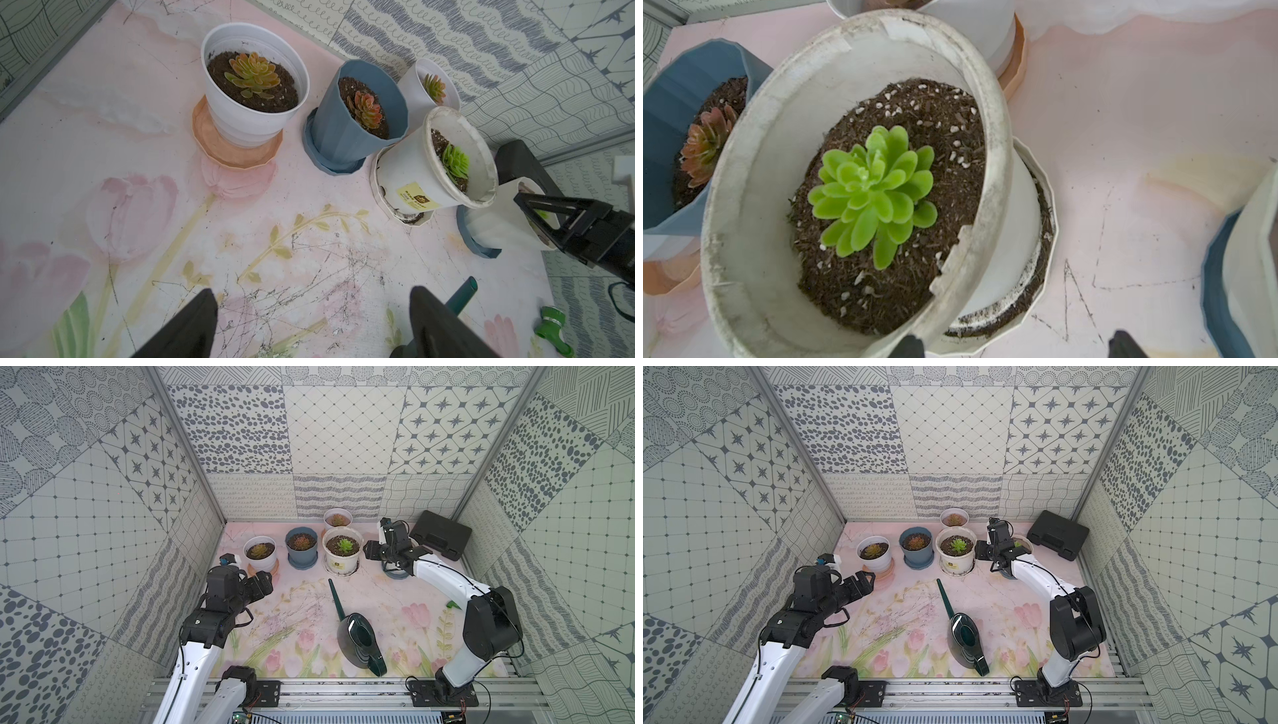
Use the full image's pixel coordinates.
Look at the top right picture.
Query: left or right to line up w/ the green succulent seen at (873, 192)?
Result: left
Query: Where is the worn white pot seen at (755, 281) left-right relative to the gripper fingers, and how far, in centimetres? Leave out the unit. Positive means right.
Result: -13.2
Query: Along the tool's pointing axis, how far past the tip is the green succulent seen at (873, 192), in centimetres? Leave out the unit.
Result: 7.7
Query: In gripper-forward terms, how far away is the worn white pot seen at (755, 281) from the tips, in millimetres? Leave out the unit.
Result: 63
